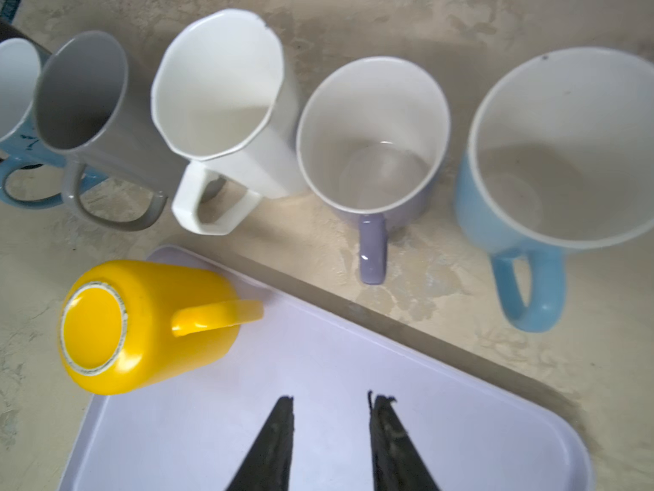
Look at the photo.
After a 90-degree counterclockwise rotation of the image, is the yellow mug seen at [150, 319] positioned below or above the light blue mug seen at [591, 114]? Below
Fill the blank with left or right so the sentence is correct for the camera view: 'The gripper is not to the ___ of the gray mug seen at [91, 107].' Left
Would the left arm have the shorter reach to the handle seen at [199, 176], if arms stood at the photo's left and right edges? Yes
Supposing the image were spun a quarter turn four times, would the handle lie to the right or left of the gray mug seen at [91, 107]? Right
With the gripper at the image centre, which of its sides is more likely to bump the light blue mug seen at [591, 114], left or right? Right
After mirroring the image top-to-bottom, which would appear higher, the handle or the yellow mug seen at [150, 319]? The yellow mug
